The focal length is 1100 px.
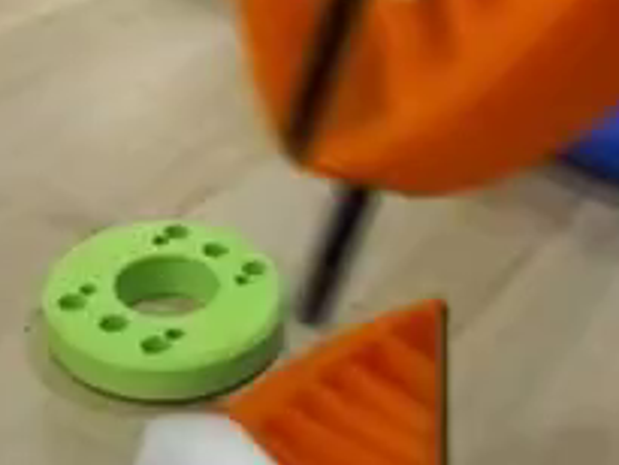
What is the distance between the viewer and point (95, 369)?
388 millimetres

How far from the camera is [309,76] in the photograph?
0.121 m

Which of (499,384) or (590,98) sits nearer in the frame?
(590,98)

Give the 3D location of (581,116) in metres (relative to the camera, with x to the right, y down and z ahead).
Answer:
(0.028, -0.012, 0.111)

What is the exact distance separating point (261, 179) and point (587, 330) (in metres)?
0.169

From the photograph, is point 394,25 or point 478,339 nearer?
point 394,25

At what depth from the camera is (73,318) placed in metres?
0.400

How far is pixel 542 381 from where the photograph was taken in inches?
16.33

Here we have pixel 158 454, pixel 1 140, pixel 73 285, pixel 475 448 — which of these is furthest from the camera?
pixel 1 140

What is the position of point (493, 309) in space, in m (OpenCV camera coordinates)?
(0.077, 0.032, 0.450)

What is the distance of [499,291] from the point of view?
46.0cm

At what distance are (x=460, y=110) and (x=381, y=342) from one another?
0.068 meters

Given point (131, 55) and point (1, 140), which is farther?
point (131, 55)

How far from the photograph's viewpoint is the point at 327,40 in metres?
0.120

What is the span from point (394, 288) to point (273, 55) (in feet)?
1.113

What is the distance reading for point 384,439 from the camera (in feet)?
0.503

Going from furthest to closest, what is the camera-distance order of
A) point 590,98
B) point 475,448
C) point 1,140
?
1. point 1,140
2. point 475,448
3. point 590,98

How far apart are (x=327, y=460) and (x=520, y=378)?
0.917 feet

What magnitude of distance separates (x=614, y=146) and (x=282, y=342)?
20.1 centimetres

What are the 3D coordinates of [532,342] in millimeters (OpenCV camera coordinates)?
(90, 44, 435)

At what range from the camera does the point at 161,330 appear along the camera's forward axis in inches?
15.59

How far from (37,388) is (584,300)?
22.2 cm

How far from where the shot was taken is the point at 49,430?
0.381 meters
